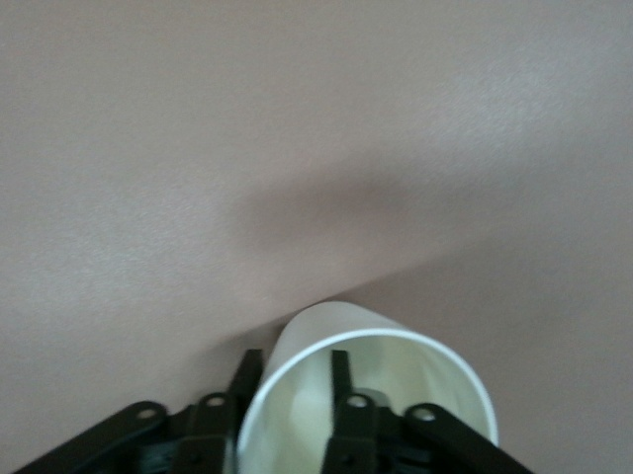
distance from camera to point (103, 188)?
That's 7.2 in.
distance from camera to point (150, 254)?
That's 7.3 in.
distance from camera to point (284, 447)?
That's 6.0 in.
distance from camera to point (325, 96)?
That's 7.4 in.
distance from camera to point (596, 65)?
That's 7.8 in.
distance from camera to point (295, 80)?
That's 7.4 in.
